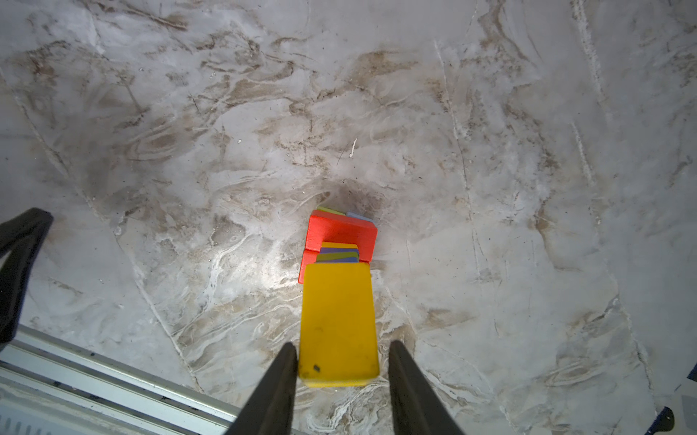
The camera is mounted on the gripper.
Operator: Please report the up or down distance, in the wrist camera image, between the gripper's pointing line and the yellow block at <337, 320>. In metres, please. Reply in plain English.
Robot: In the gripper frame, the vertical correction needed to align with the yellow block at <337, 320> is 0.013 metres up.
